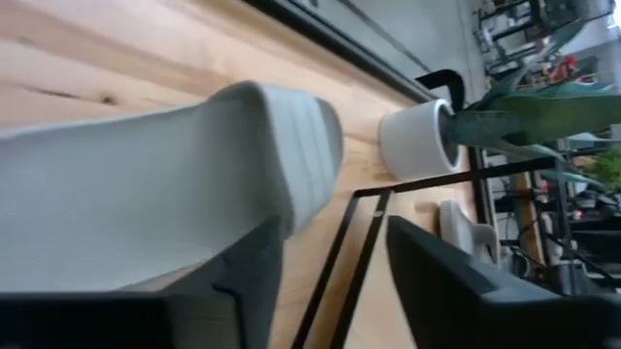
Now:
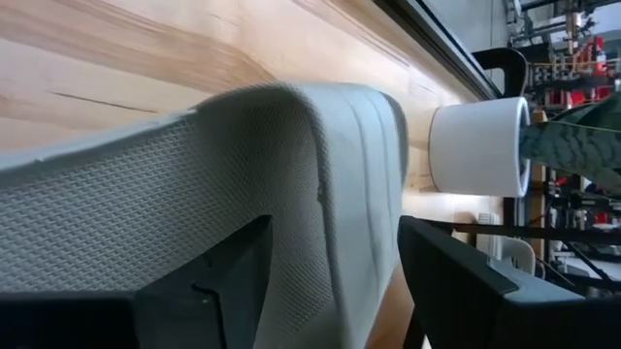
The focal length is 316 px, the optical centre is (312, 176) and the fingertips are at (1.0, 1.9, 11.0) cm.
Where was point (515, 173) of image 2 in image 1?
[440, 152]
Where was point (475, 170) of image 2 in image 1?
[413, 156]
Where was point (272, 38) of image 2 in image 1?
[247, 70]
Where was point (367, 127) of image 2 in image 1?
[296, 112]
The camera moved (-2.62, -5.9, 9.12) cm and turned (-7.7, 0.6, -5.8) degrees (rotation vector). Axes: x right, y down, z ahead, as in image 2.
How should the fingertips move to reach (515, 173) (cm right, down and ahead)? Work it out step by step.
In image 1: (440, 152)
Lens distortion: small
Without the rotation = (440, 152) rotated by (7.7, -0.6, 5.8) degrees = (442, 122)
Shift in x = 442 − 515 = -73 px
Pixels from centre = 442 − 312 = 130 px
Depth = (focal length × move right − pixels from centre × move ahead) / shift = (316 × (-2.62) − 130 × 9.12) / (-73) = (-827.92 − 1185.6) / (-73) = -2013.52 / (-73) = 27.6 cm
Right of the camera ≈ 18.0 cm
Down from the camera ≈ -0.3 cm
Offset = (right, down, depth) − fingertips = (18.0, -0.3, 27.6) − (1.0, 1.9, 11.0) = (17.0, -2.2, 16.6) cm
Between the fingers? no
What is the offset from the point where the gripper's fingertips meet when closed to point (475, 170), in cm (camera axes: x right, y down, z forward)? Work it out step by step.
In image 1: (413, 156)
Lens distortion: small
Without the rotation = (413, 156) rotated by (7.7, -0.6, 5.8) degrees = (415, 123)
Shift in x = 415 − 475 = -60 px
Pixels from centre = 415 − 312 = 103 px
Depth = (focal length × move right − pixels from centre × move ahead) / shift = (316 × (-2.62) − 103 × 9.12) / (-60) = (-827.92 − 939.36) / (-60) = -1767.28 / (-60) = 29.5 cm
Right of the camera ≈ 15.4 cm
Down from the camera ≈ -0.6 cm
Offset = (right, down, depth) − fingertips = (15.4, -0.6, 29.5) − (1.0, 1.9, 11.0) = (14.4, -2.5, 18.5) cm
Between the fingers? no
